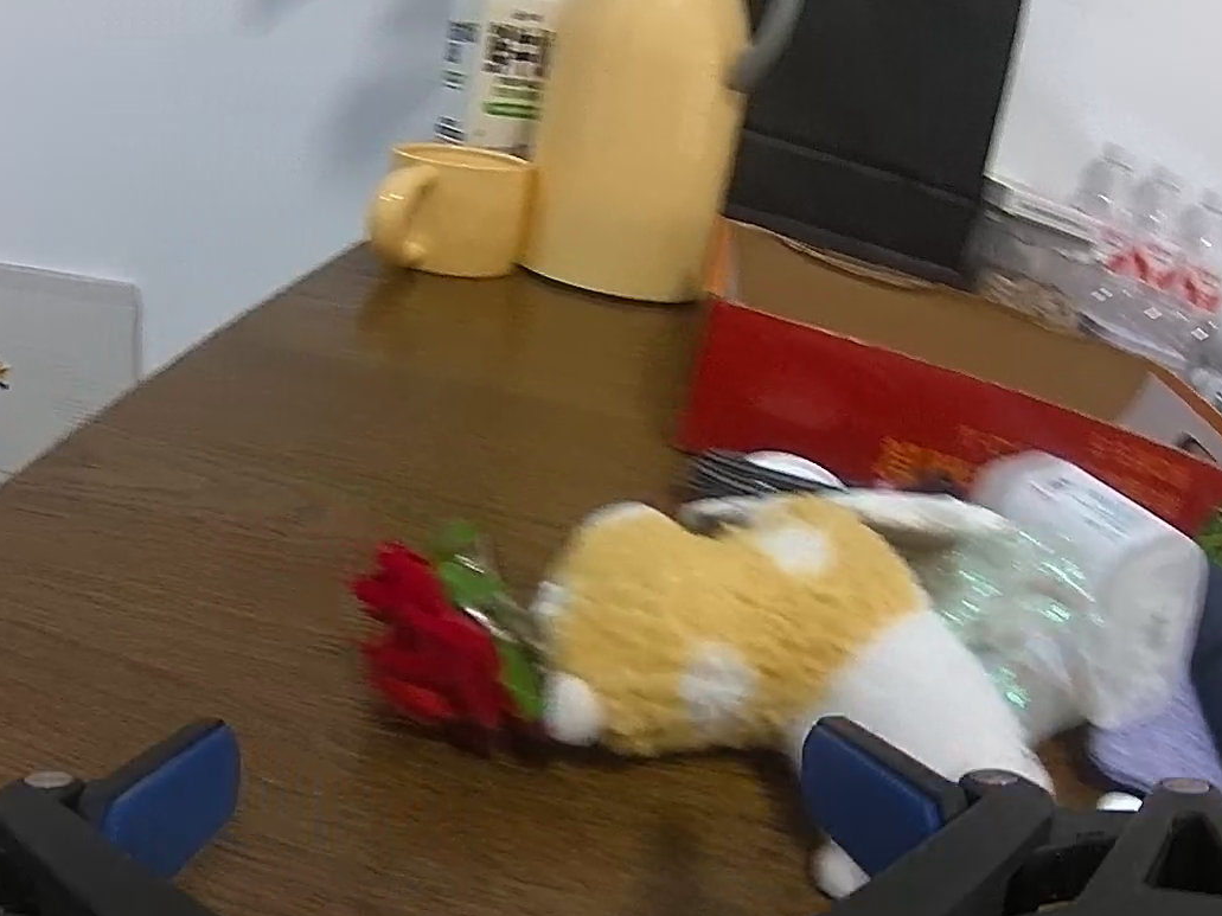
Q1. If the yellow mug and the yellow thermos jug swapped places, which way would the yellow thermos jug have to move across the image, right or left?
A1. left

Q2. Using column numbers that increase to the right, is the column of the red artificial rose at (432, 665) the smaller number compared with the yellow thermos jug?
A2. yes

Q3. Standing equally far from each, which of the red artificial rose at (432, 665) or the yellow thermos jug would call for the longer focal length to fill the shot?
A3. the red artificial rose

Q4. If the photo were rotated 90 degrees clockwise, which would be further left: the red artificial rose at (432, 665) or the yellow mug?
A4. the red artificial rose

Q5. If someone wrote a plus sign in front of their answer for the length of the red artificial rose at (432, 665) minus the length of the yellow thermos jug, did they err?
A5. yes

